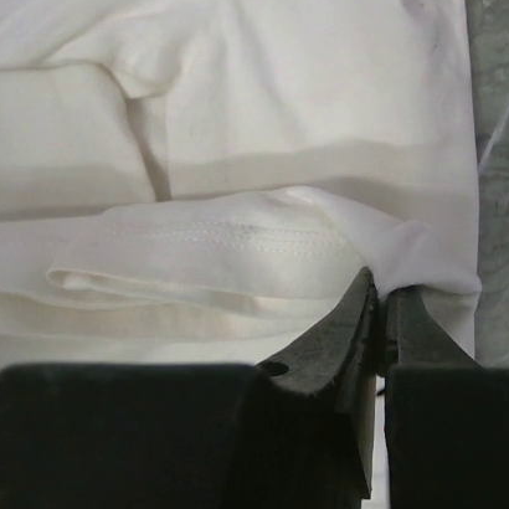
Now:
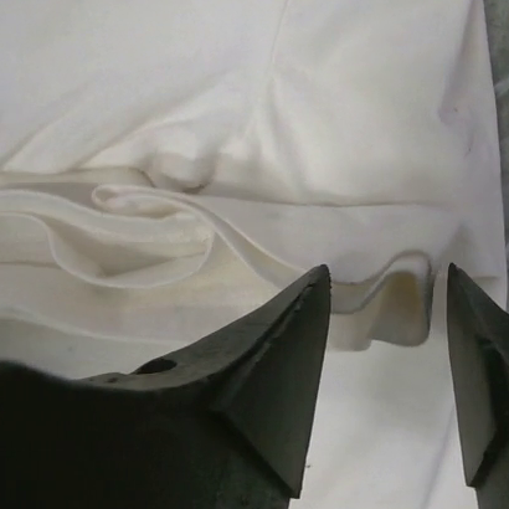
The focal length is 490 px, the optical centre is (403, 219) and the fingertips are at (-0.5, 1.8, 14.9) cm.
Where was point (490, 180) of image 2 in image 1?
[459, 79]
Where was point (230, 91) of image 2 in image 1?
out of view
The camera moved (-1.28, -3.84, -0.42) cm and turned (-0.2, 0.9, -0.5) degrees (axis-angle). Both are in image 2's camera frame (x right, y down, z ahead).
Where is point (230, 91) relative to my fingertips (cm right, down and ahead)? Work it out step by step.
Same point in image 1: out of view, so can't triangulate
Estimated depth ~ 16.3 cm
Right of the camera = (x - centre x) * depth / focal length = (230 - 403) * 16.3 / 490 = -5.8 cm
Down from the camera = (y - centre y) * depth / focal length = (91 - 219) * 16.3 / 490 = -4.3 cm
From the fingertips = (right, down, depth) - fingertips = (-5.8, -4.3, 16.3) - (-0.5, 1.8, 14.9) = (-5.3, -6.1, 1.4) cm
Between the fingers? no
